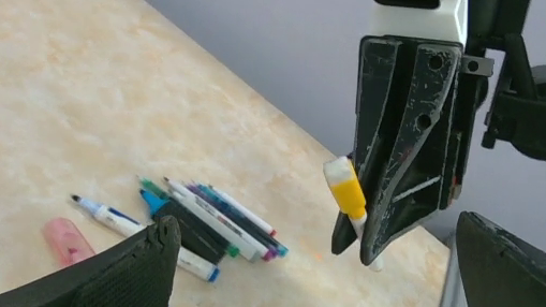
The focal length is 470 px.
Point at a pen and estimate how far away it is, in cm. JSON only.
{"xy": [194, 203], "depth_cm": 45.6}
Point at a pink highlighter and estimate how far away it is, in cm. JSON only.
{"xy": [64, 238], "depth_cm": 35.6}
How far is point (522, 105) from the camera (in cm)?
31.2
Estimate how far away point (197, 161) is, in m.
0.52
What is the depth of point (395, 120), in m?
0.27
